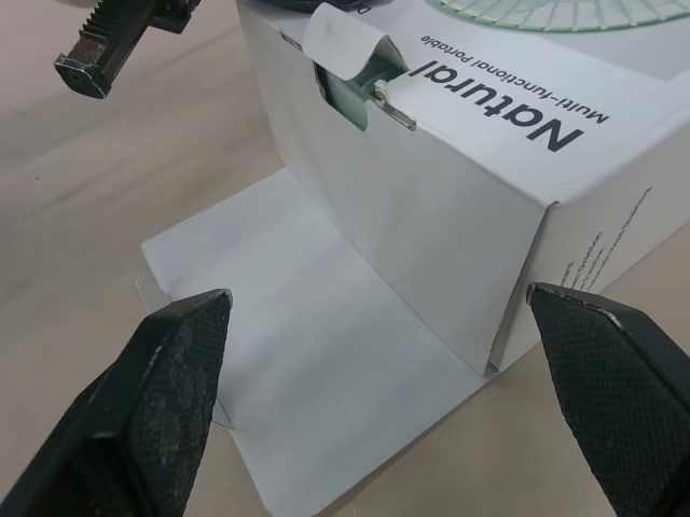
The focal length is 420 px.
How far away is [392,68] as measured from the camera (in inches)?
4.53

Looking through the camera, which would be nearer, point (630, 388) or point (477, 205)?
point (630, 388)

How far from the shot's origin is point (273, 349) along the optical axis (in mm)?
152

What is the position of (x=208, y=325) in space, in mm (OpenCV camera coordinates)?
(-28, 14, 87)

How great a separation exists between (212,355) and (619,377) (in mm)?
75

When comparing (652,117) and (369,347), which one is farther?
(369,347)

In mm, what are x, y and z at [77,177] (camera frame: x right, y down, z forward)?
(-158, -48, 245)

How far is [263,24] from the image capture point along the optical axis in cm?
14.6

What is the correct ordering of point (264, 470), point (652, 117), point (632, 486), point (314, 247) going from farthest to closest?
1. point (314, 247)
2. point (264, 470)
3. point (652, 117)
4. point (632, 486)

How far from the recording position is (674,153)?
4.06 inches

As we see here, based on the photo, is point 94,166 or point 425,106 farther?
point 94,166

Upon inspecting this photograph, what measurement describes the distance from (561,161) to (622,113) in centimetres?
2.2

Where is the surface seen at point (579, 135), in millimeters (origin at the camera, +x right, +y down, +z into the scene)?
(50, -27, 91)

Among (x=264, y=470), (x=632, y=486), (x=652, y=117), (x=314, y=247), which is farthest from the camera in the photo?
(x=314, y=247)

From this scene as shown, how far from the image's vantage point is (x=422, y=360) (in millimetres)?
143

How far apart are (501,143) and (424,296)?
0.198 feet

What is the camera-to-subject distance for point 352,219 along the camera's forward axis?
0.526ft

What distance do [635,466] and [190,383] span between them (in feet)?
0.240

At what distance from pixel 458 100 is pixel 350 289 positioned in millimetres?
84

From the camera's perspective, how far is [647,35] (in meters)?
0.109

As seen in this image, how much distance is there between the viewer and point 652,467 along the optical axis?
0.061 m

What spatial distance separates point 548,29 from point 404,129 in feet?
0.174

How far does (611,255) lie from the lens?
0.413 ft
